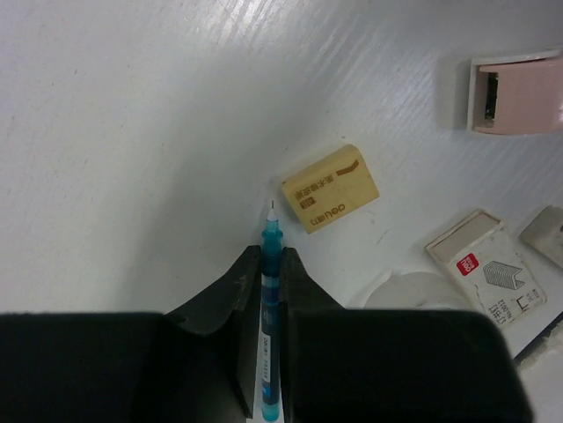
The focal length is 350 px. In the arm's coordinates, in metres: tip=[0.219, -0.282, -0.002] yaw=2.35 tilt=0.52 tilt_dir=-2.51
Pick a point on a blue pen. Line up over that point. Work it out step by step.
Blue pen: at (273, 235)
Spot straight below the gripper: (270, 253)
Error right in the picture ≈ 0.001 m
Error up in the picture ≈ 0.011 m
Picture right, in the arm's axes = (cos(yaw), sin(yaw)) = (cos(2.35), sin(2.35)) = (-0.703, 0.711)
Picture up, in the arm's axes = (-sin(yaw), cos(yaw)) = (-0.711, -0.703)
Move = error right * picture right + error up * picture up = 0.001 * (-0.703, 0.711) + 0.011 * (-0.711, -0.703) = (-0.009, -0.007) m
Target = tip + move = (0.219, -0.282) + (-0.009, -0.007) = (0.210, -0.289) m
Length of the move = sqrt((-0.009)^2 + (-0.007)^2) = 0.011 m
Lined up already (within 0.02 m)? 0.011 < 0.02, so yes
